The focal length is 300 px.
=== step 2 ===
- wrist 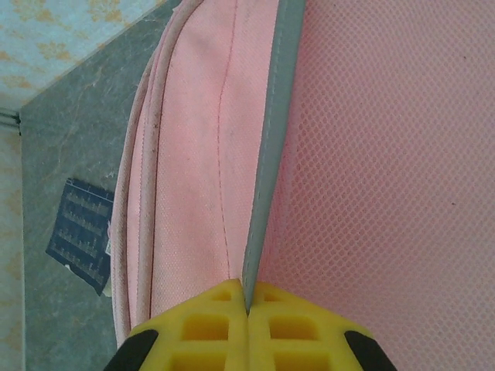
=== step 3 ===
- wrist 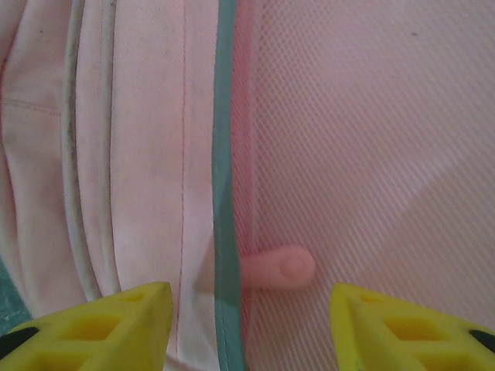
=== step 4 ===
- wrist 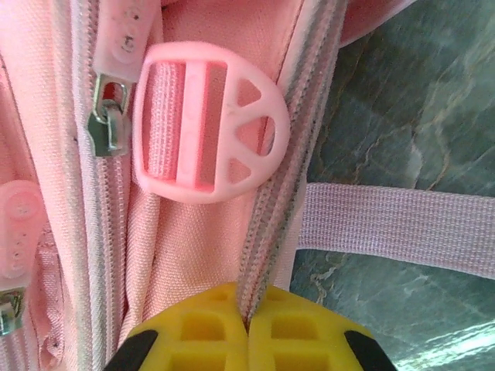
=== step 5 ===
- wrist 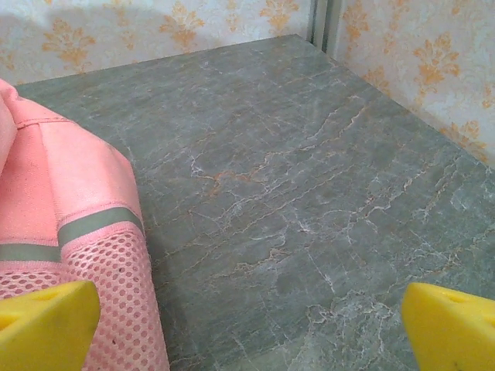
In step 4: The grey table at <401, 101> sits 4.4 inches from the camera.
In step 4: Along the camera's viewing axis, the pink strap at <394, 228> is 4.7 inches out.
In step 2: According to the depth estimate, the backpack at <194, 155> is 6.2 inches from the camera.
